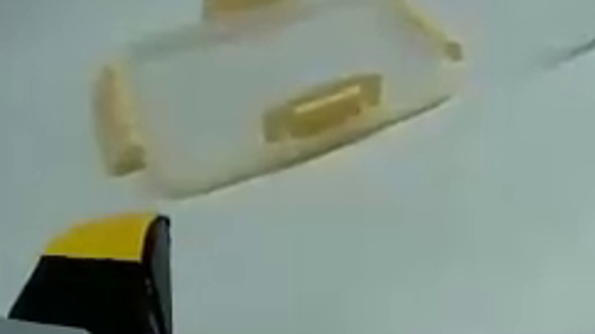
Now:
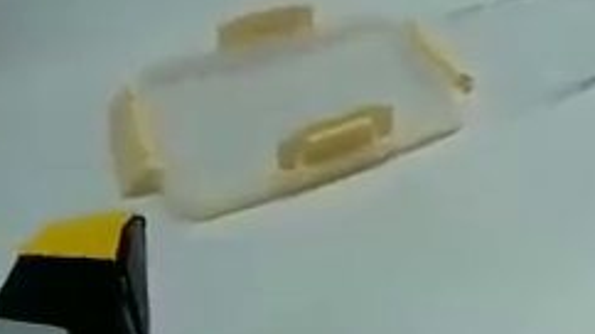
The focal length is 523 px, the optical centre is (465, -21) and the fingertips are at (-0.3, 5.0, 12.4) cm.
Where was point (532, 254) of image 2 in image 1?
[523, 226]
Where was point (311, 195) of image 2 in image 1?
[300, 168]
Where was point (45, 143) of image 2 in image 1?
[30, 123]
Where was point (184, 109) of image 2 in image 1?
[167, 84]
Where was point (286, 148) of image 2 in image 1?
[272, 120]
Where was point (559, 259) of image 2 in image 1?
[549, 232]
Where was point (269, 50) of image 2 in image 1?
[254, 22]
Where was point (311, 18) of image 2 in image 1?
out of view
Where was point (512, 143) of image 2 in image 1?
[503, 112]
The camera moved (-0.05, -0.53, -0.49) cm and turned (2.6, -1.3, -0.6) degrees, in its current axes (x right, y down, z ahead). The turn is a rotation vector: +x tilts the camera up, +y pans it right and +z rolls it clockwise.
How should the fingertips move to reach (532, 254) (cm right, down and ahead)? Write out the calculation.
In image 1: (523, 226)
Lens distortion: too large to triangulate
Depth by eye: about 21.2 cm
Right of the camera: about 3.0 cm
Down from the camera: about 12.4 cm
From the fingertips = (right, down, depth) - fingertips = (3.0, 12.4, 21.2) - (-0.3, 5.0, 12.4) = (3.3, 7.4, 8.8) cm
Between the fingers? no
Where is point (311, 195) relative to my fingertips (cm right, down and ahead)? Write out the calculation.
In image 1: (300, 168)
Lens distortion: too large to triangulate
Depth by eye: about 22.3 cm
Right of the camera: about -7.3 cm
Down from the camera: about 10.1 cm
From the fingertips = (right, down, depth) - fingertips = (-7.3, 10.1, 22.3) - (-0.3, 5.0, 12.4) = (-7.0, 5.1, 9.9) cm
Between the fingers? no
